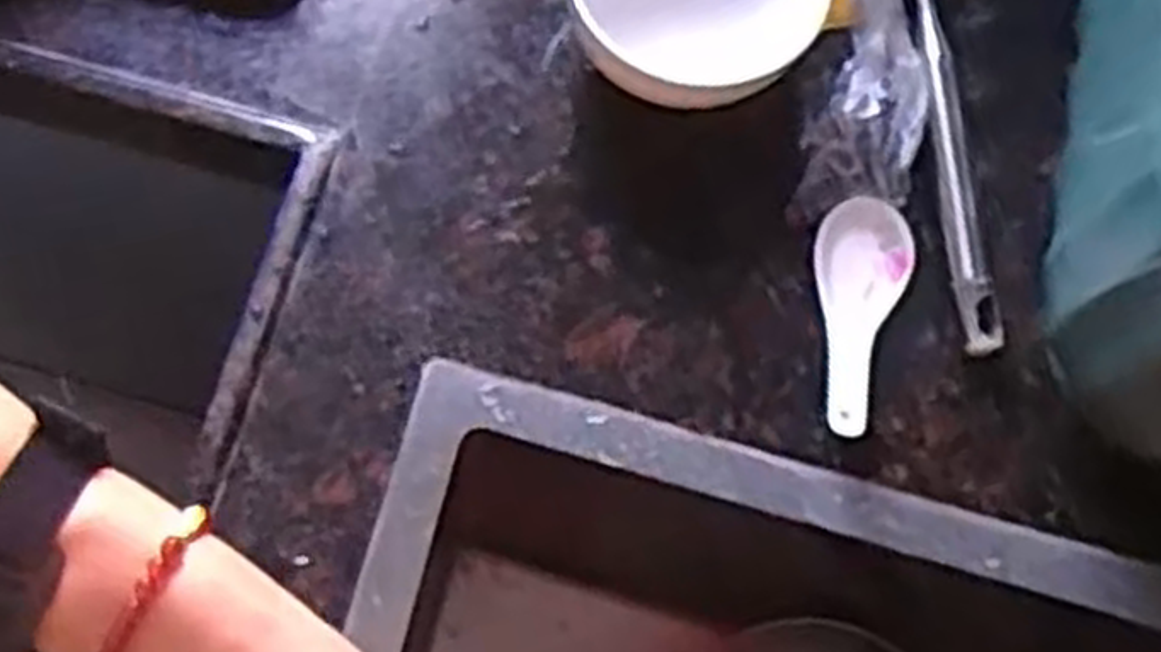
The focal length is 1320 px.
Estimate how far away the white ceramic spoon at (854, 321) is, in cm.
54.4
